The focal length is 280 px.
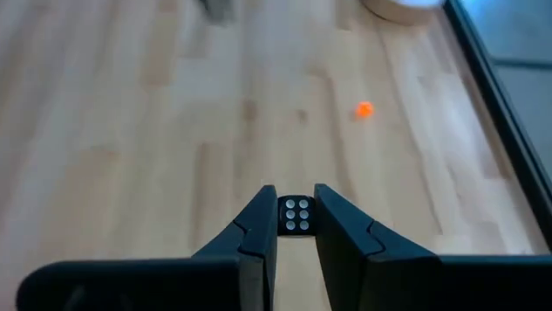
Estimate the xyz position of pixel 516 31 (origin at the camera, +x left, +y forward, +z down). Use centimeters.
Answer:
(-164.2, 192.5, -84.8)

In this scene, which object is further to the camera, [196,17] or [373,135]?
[196,17]

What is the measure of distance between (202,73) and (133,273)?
371mm

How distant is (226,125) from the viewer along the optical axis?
0.345 metres

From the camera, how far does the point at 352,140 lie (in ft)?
1.174

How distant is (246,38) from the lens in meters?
0.412

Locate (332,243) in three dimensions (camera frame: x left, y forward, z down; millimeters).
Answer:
(-16, 81, 25)

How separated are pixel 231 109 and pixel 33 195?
0.226m

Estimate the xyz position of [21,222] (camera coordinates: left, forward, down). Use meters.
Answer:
(0.247, 0.270, 0.065)

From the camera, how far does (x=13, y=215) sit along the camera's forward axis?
0.272 metres

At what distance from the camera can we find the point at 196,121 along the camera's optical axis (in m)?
0.342

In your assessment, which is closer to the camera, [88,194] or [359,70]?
[88,194]

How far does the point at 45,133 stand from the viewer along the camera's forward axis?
0.312 metres

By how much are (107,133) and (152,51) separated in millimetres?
133

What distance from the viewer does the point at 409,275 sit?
4.5 centimetres

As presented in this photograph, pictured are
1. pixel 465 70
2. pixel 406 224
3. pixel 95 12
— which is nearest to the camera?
pixel 406 224

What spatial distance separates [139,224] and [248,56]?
0.848ft

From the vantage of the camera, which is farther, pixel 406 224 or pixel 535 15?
pixel 535 15

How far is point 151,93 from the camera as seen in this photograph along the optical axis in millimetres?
352

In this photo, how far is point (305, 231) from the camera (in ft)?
0.322

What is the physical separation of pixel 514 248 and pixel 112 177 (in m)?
0.453

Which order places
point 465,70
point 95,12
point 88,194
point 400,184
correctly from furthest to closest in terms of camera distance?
point 465,70
point 95,12
point 400,184
point 88,194

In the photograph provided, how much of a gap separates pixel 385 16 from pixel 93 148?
0.468 meters
